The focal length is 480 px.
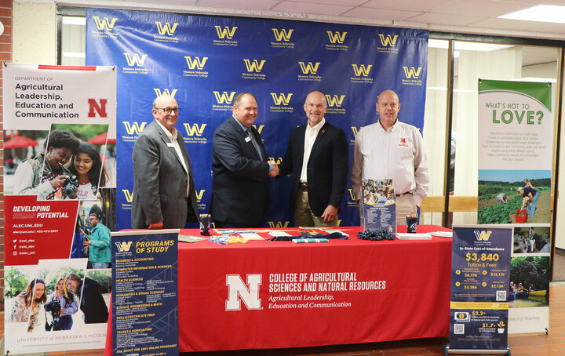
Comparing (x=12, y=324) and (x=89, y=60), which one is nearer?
(x=12, y=324)

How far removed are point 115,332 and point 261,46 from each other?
10.7 ft

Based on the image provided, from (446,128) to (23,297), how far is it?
179 inches

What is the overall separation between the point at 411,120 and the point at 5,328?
4.22m

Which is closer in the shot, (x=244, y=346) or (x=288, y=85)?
(x=244, y=346)

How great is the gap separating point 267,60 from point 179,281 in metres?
2.74

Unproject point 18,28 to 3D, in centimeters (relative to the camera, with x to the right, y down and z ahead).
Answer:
(-243, -137, 445)

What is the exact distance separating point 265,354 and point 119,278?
124 centimetres

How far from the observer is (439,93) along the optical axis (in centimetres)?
557

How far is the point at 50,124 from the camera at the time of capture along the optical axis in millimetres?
3258

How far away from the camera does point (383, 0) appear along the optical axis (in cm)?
443

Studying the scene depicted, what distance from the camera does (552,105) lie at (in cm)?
584

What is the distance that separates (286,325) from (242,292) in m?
0.40

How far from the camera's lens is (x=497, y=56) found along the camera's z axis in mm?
5766

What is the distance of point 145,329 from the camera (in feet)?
9.37

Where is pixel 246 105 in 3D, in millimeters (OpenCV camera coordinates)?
(-330, -656, 4371)

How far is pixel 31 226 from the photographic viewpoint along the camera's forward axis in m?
3.27

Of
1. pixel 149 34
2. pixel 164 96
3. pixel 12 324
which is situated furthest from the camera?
pixel 149 34

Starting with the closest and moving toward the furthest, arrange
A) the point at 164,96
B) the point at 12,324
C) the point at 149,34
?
the point at 12,324 → the point at 164,96 → the point at 149,34

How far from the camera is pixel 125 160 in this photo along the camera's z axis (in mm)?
4766

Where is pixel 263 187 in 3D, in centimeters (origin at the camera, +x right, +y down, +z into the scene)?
(-18, 8, 446)

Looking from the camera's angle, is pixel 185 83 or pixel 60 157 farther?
pixel 185 83

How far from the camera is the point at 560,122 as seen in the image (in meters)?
5.74
